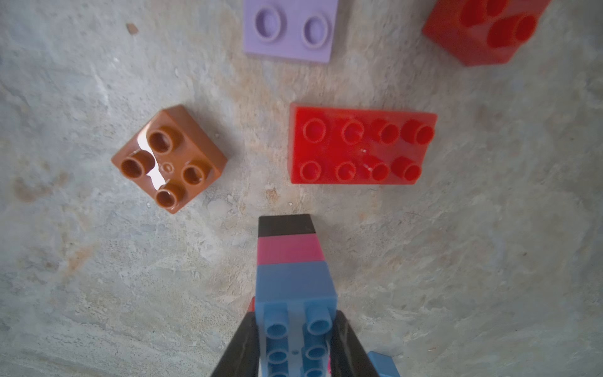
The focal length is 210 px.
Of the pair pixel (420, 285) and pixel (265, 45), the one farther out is pixel (420, 285).
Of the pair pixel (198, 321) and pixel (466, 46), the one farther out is pixel (198, 321).
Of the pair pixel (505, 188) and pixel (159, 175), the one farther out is pixel (505, 188).
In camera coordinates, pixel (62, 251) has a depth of 12.3 centimetres.
